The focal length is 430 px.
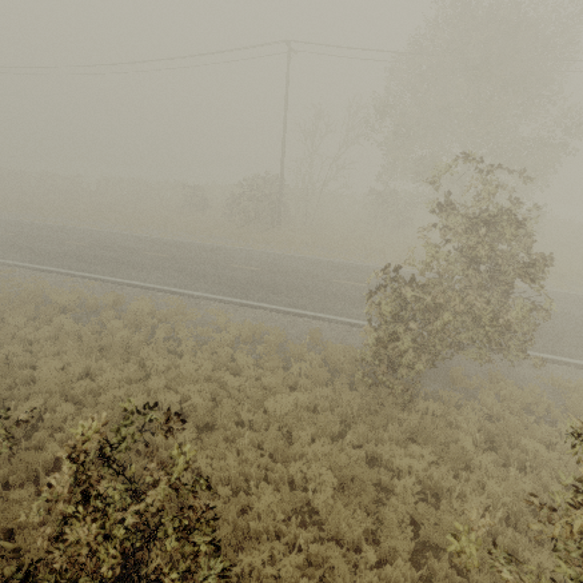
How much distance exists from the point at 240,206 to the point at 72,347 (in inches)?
680

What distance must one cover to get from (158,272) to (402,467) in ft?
44.9

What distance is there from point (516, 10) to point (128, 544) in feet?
88.8

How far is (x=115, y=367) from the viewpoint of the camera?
11936 millimetres

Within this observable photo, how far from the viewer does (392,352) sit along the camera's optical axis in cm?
1085

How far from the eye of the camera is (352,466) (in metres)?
9.55

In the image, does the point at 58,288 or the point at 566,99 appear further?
the point at 566,99

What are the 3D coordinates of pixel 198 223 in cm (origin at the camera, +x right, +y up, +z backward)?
(-652, 480, -2898)

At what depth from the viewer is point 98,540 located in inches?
158

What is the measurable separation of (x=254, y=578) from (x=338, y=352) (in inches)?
272

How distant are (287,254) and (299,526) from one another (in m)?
16.3

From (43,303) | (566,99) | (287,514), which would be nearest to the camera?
(287,514)

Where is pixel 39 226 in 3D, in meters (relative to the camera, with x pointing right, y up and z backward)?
(-16.02, 4.20, -26.09)

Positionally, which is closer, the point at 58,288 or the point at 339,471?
the point at 339,471

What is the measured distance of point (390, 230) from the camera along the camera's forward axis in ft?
102

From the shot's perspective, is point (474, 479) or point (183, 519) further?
point (474, 479)

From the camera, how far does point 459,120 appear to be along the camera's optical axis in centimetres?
2101

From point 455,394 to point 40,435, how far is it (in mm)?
9700

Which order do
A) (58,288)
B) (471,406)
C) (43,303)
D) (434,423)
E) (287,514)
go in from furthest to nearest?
1. (58,288)
2. (43,303)
3. (471,406)
4. (434,423)
5. (287,514)

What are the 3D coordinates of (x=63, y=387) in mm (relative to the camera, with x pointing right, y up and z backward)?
(-5825, -2391, -10984)

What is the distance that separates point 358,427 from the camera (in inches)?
391

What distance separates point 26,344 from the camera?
1329 centimetres
